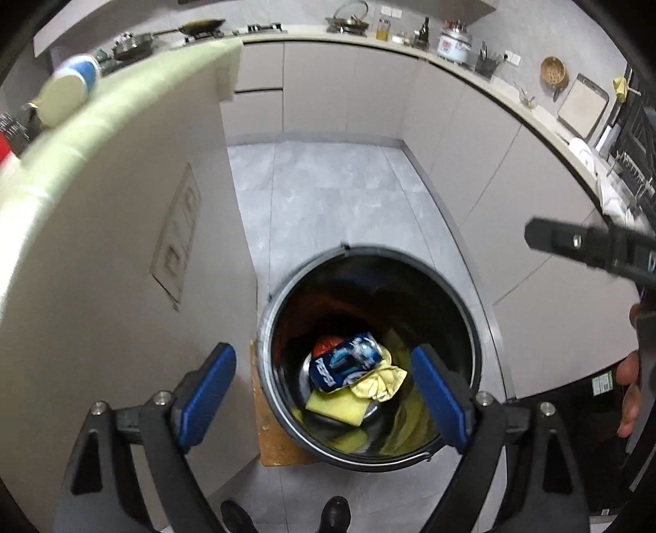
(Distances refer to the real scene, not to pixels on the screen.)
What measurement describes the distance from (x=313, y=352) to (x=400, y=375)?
6.20 inches

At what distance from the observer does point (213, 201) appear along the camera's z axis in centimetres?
43.0

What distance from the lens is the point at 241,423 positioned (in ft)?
1.653

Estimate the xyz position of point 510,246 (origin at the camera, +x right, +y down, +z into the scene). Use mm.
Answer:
(773, -135, 799)

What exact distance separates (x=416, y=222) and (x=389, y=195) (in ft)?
0.762

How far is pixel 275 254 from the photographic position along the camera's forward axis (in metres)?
1.094

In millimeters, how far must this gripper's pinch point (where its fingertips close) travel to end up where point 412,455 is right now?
155

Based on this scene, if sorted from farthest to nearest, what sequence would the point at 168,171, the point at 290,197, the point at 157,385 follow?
the point at 290,197 → the point at 168,171 → the point at 157,385

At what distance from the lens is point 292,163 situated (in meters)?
1.443

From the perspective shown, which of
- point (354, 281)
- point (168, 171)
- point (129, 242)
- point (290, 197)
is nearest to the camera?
point (129, 242)

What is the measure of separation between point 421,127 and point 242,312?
149.5 cm

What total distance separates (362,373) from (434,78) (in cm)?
156.6

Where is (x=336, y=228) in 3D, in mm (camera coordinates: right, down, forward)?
(78, -251, 1201)

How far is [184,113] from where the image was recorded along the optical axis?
0.777 ft

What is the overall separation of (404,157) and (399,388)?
169.4 centimetres

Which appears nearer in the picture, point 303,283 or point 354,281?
point 303,283

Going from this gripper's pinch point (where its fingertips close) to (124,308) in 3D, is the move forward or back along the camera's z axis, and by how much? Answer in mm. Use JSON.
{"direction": "forward", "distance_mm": 28}

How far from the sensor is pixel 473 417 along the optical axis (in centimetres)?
6.2

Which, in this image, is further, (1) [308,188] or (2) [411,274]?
(1) [308,188]

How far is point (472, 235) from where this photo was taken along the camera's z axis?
41.31 inches

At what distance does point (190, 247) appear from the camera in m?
0.322

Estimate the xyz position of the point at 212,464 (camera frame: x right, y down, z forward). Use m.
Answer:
(-0.161, 0.275, 0.273)

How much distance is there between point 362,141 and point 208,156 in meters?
1.545

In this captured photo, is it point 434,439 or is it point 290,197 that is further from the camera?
point 290,197

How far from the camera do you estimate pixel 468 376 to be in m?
0.230

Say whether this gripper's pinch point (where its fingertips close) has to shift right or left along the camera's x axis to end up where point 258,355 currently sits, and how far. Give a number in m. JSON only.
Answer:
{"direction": "left", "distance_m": 0.058}

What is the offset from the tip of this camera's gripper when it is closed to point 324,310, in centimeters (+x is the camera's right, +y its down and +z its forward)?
(0.7, 1.1, 24.6)
